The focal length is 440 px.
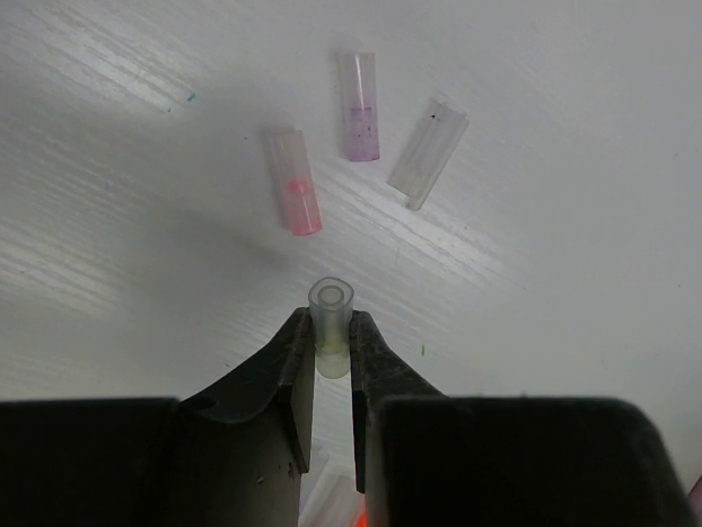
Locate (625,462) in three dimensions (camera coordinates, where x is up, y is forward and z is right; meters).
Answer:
(-0.014, 0.030, 0.019)

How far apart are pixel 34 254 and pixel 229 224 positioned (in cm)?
6.7

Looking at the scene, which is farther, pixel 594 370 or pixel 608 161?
pixel 594 370

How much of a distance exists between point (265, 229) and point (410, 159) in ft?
0.217

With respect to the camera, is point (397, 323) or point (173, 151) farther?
point (397, 323)

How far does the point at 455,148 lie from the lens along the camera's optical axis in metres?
0.189

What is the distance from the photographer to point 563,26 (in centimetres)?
19.0

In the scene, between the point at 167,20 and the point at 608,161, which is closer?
the point at 167,20

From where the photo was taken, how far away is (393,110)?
0.177m

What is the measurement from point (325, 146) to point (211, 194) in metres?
0.047

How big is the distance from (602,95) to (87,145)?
0.712 ft

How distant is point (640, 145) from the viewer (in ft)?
0.722

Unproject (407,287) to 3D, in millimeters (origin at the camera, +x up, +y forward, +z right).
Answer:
(-11, 200, 26)

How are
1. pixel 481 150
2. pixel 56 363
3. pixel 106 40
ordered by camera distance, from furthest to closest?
pixel 481 150, pixel 56 363, pixel 106 40

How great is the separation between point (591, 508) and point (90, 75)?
17.0cm

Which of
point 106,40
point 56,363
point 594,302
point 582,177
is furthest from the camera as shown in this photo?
point 594,302

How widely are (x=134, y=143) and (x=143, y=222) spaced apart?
28 mm

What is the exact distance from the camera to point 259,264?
0.579 ft

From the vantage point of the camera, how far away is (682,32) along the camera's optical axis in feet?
0.688

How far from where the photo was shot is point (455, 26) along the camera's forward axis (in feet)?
0.575

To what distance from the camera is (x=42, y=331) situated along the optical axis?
0.519 feet

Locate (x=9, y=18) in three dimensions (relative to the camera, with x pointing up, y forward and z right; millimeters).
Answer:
(74, 133, -103)

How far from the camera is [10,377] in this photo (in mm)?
159
